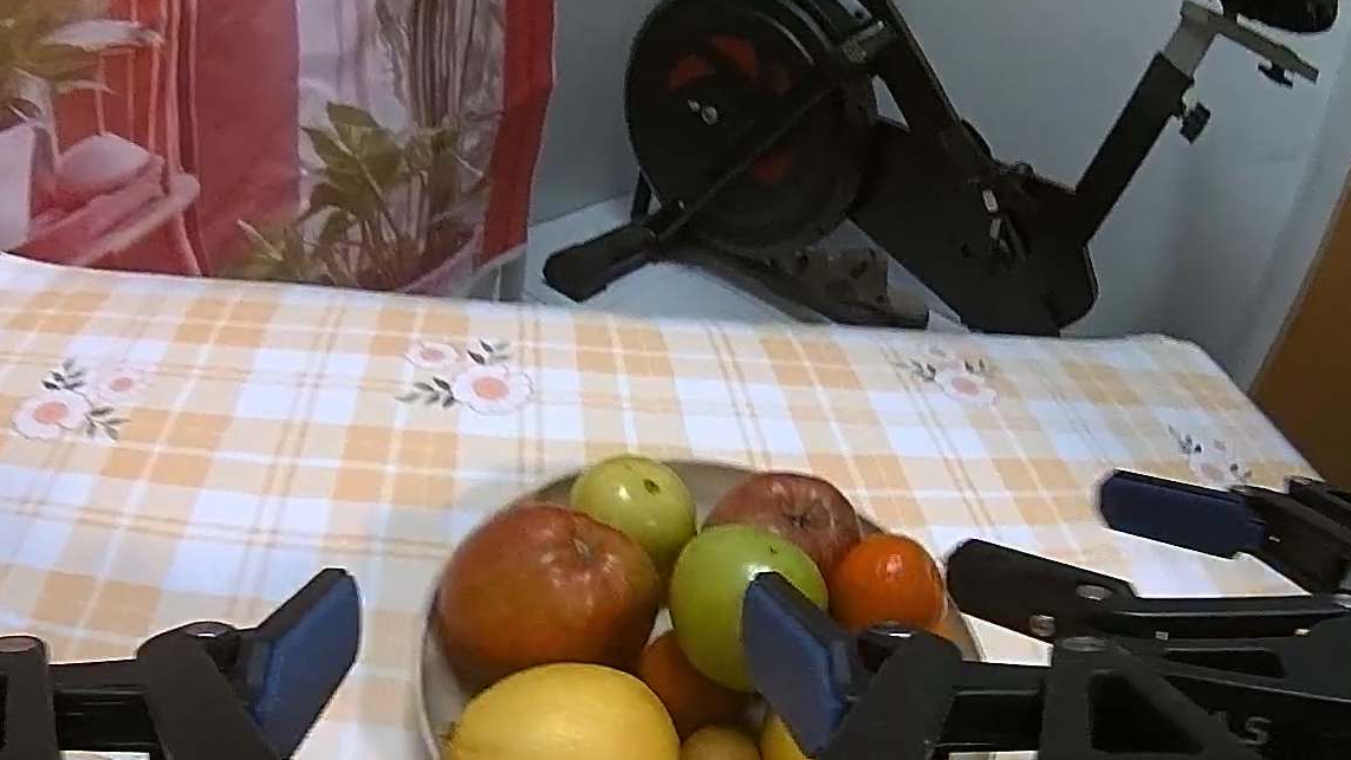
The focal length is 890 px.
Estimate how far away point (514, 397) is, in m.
0.422
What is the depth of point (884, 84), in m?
1.183
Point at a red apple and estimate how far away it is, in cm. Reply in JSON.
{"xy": [541, 583], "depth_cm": 25.5}
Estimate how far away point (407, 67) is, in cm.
83.0
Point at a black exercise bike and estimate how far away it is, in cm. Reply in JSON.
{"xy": [765, 141], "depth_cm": 132.4}
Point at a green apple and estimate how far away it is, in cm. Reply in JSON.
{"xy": [719, 562], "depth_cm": 24.0}
